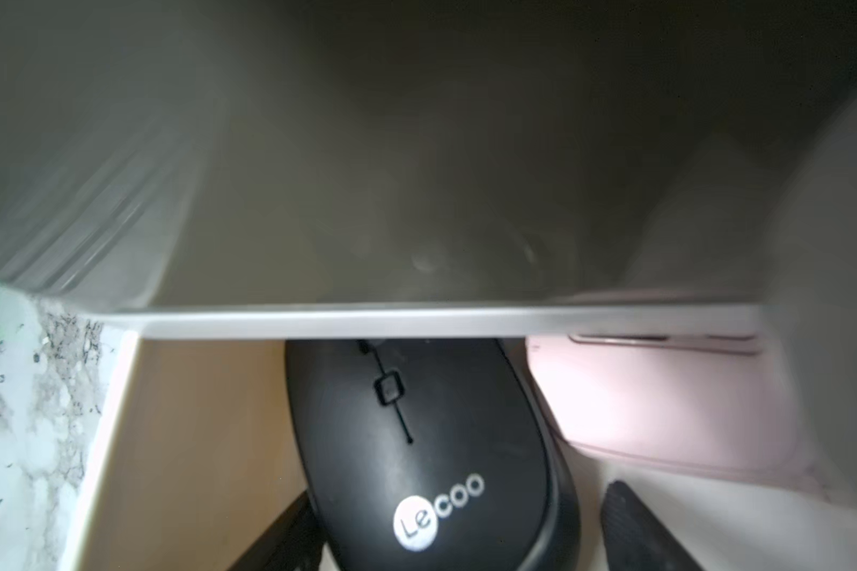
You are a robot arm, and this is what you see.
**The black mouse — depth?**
9.1 centimetres

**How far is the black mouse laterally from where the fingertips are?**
left: 0.4 centimetres

